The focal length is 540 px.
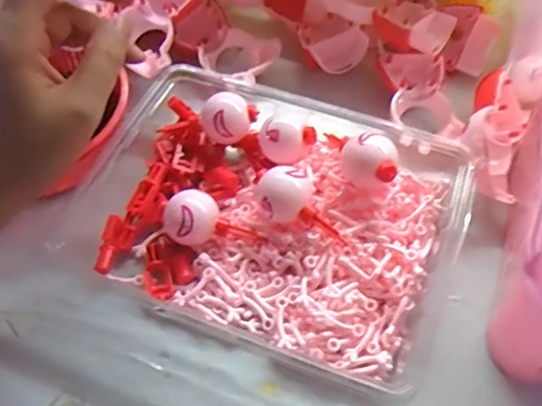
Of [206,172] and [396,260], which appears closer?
[396,260]

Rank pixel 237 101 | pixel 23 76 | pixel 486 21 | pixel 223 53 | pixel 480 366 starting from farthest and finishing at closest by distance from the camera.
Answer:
pixel 223 53 → pixel 486 21 → pixel 237 101 → pixel 480 366 → pixel 23 76

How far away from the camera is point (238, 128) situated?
36.1 cm

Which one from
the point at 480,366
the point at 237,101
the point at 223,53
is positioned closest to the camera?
the point at 480,366

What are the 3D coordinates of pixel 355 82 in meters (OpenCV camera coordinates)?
(0.069, -0.099, 0.437)

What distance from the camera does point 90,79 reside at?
265 millimetres

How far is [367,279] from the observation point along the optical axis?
12.35 inches

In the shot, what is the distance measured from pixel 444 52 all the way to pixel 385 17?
0.059 m

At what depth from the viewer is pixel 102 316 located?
330mm

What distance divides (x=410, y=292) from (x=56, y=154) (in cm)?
20.4

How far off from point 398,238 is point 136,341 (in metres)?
0.169

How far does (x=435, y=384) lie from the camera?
0.987 feet

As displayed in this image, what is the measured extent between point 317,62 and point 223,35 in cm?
8.3

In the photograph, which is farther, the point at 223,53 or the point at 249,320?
the point at 223,53

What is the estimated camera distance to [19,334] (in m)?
0.331

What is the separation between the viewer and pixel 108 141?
0.350m

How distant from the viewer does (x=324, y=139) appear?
14.40 inches

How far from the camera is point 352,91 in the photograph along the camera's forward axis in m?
0.440

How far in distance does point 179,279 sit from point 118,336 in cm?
4.8

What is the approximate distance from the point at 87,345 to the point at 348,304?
15.6cm

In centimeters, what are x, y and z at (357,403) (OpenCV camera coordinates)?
(4.8, 11.1, 29.6)

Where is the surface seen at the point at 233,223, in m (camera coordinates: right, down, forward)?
(-0.024, 0.013, 0.345)

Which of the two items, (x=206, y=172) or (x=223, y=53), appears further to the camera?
(x=223, y=53)
